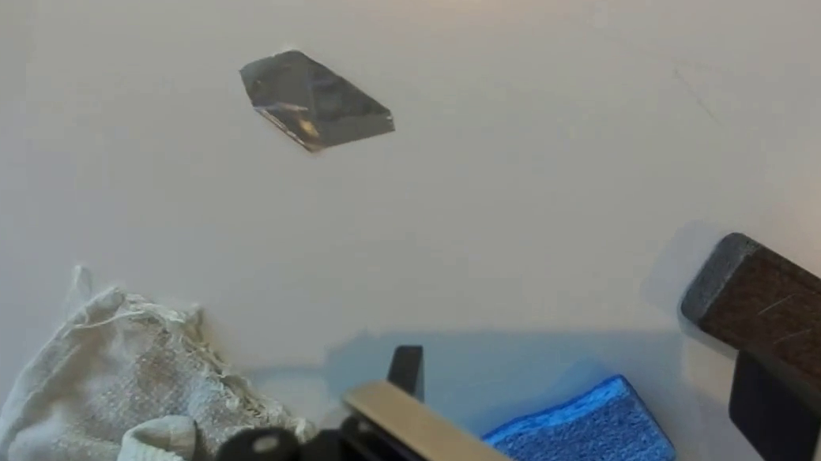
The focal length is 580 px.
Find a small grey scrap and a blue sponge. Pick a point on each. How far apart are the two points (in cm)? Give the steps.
Small grey scrap: at (314, 103), depth ≈ 28.6 cm
Blue sponge: at (595, 442), depth ≈ 32.4 cm
Gap across the image ≈ 23.0 cm
Depth gap = 32.4 - 28.6 = 3.8 cm
Distance = sqrt(gap across the image^2 + depth gap^2) = sqrt(23.0^2 + 3.8^2) = 23.3 cm
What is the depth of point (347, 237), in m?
0.31
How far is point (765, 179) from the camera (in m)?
0.29
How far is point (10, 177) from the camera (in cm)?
30.1
